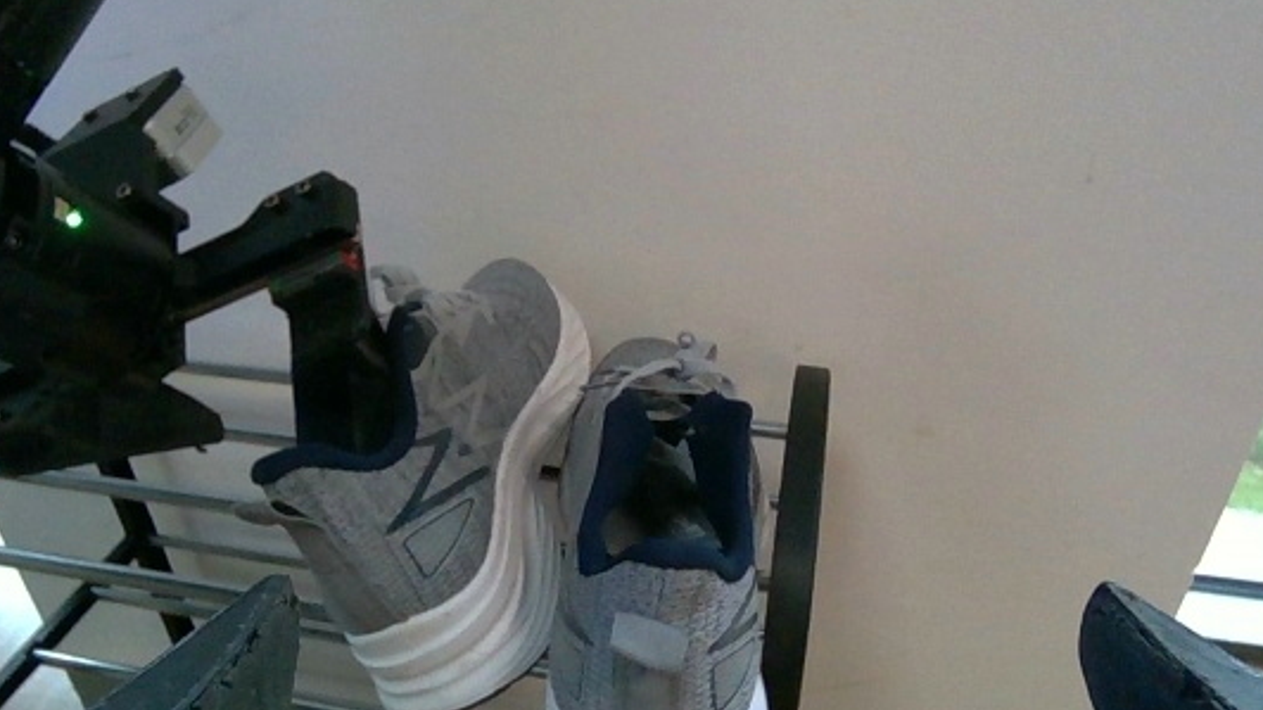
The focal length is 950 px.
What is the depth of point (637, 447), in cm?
34.0
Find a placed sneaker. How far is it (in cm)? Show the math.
Pixel: (426, 537)
Endpoints: (380, 699), (438, 293)
Apparent size = √((438 - 380)² + (699 - 293)²) = 410 px
Physical size ≈ 14.8 cm
Distance = focal length · physical size / apparent size = 950 · 14.8 / 410 = 34.3 cm
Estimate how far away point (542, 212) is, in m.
0.54
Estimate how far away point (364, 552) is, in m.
0.32
